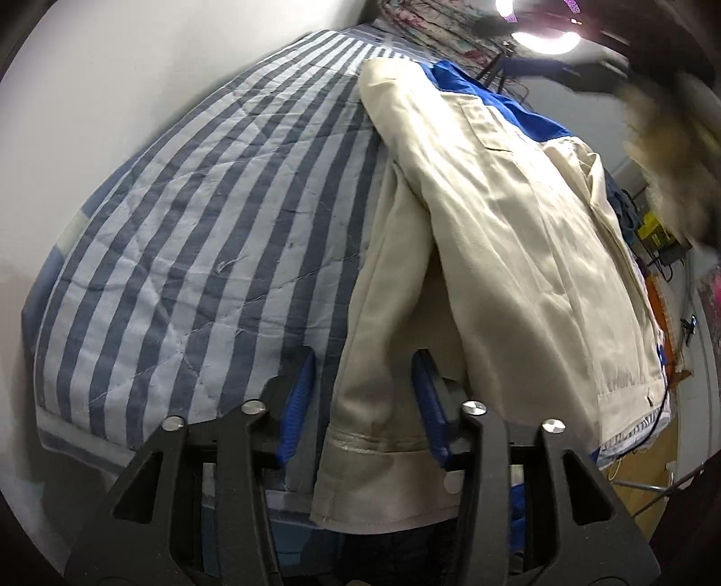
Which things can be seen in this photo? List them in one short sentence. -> There is a cream garment, bright blue fabric, a striped quilted cover, dark gripper jaws, a pale wall and a bright light.
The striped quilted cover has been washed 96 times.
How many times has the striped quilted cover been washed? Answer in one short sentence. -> The striped quilted cover has been washed 96 times.
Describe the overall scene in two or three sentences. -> A cream-coloured garment lies on a surface covered with a blue-grey and white striped quilted cloth, with bright blue fabric showing around it. Two pairs of dark gripper jaws reach in from the bottom edge, and a pale wall is on the left. A bright light and a blurry dark shape are at the upper right.
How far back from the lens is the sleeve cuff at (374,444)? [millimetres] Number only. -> 106
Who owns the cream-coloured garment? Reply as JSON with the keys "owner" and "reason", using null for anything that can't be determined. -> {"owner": null, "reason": "The photo does not show who owns the garment."}
